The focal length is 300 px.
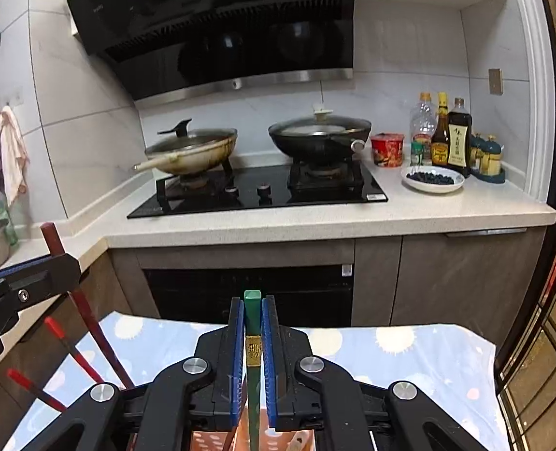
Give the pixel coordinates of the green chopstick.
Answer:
[252, 430]

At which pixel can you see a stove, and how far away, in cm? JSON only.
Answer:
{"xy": [261, 193], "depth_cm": 81.8}

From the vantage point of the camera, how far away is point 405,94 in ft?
3.426

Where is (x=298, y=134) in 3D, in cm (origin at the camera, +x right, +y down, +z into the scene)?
(6.0, -25.1, 80.5)

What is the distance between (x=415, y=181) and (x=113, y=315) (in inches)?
32.04

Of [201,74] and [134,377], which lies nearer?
[134,377]

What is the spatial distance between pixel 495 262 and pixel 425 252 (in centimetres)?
24.7

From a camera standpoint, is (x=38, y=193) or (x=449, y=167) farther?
(x=449, y=167)

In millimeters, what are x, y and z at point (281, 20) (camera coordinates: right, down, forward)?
(25, -685, 832)

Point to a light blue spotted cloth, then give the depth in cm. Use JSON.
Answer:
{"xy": [397, 358], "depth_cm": 37.9}

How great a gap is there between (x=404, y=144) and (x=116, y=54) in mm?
1166

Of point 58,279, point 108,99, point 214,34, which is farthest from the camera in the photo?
point 108,99

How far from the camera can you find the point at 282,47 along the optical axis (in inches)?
36.15

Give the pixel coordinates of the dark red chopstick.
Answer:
(52, 238)

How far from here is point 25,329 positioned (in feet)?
1.405

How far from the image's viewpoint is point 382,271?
0.728 metres

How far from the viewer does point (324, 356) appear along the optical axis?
399mm

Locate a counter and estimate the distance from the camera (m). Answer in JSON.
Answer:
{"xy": [325, 223], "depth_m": 0.672}

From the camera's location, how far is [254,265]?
2.458 feet

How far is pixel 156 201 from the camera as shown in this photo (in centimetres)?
92.3

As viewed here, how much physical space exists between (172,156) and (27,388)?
0.774 meters

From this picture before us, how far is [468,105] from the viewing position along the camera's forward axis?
1021mm
